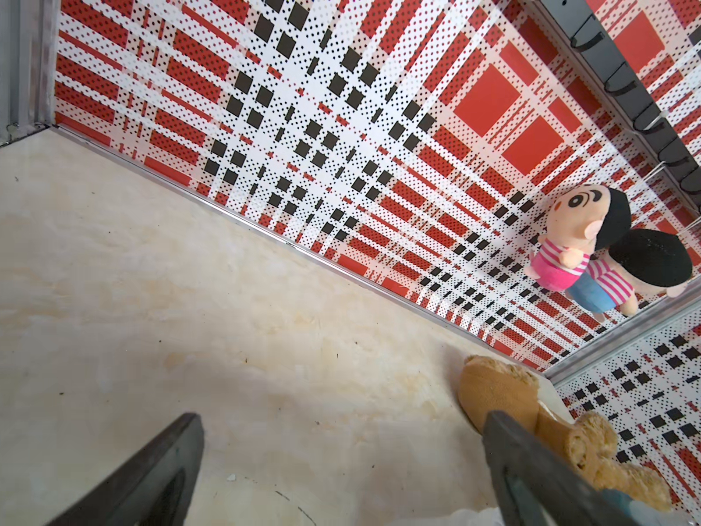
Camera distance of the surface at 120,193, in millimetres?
369 mm
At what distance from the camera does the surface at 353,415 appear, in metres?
0.358 m
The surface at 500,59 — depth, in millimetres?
412 mm
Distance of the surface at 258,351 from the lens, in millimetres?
338 mm
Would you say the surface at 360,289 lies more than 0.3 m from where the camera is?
yes
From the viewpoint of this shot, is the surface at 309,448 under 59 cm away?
yes
